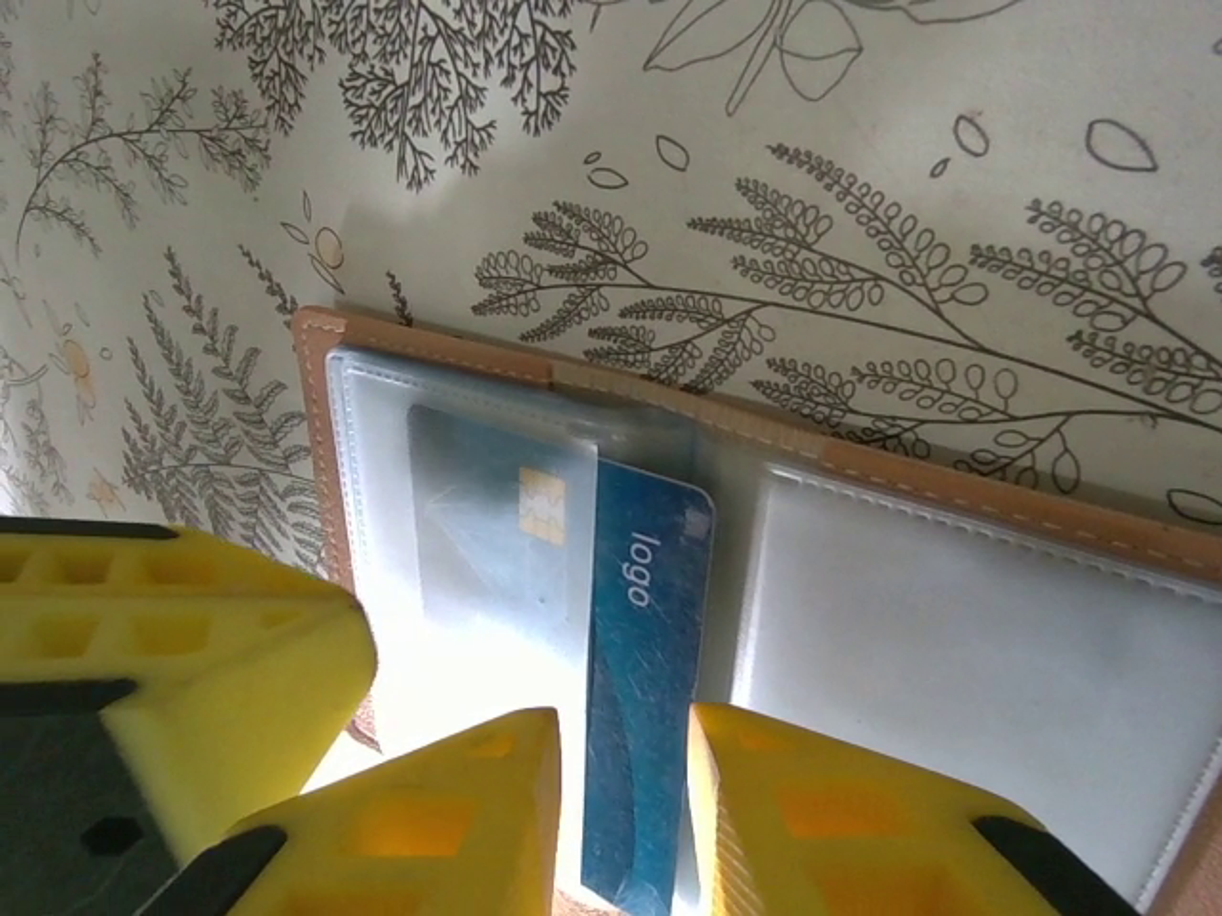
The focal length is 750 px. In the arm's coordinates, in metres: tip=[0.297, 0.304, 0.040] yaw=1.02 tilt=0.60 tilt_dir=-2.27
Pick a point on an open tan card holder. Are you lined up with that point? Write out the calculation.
Open tan card holder: at (955, 649)
Where the gripper would land if it went straight down: (692, 670)
Gap right in the image ~ 0.033 m
Gap up in the image ~ 0.013 m
Image right, in the arm's axes = (cos(yaw), sin(yaw)) = (cos(1.02), sin(1.02)) = (0.523, 0.852)
Image up, in the arm's axes = (-sin(yaw), cos(yaw)) = (-0.852, 0.523)
Move = gap right * image right + gap up * image up = 0.033 * (0.523, 0.852) + 0.013 * (-0.852, 0.523) = (0.006, 0.035) m
Goal = tip + move = (0.297, 0.304) + (0.006, 0.035) = (0.303, 0.339) m
Length of the move = sqrt(0.006**2 + 0.035**2) = 0.036 m
Lined up (within 0.02 m)? 0.036 >= 0.02, so no
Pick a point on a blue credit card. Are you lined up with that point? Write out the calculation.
Blue credit card: at (650, 554)
Where the gripper would land if it went straight down: (692, 670)
Gap right in the image ~ -0.006 m
Gap up in the image ~ 0.017 m
Image right, in the arm's axes = (cos(yaw), sin(yaw)) = (cos(1.02), sin(1.02)) = (0.523, 0.852)
Image up, in the arm's axes = (-sin(yaw), cos(yaw)) = (-0.852, 0.523)
Move = gap right * image right + gap up * image up = -0.006 * (0.523, 0.852) + 0.017 * (-0.852, 0.523) = (-0.018, 0.004) m
Goal = tip + move = (0.297, 0.304) + (-0.018, 0.004) = (0.279, 0.308) m
Length of the move = sqrt((-0.018)**2 + 0.004**2) = 0.018 m
Lined up (within 0.02 m)? 0.018 < 0.02, so yes
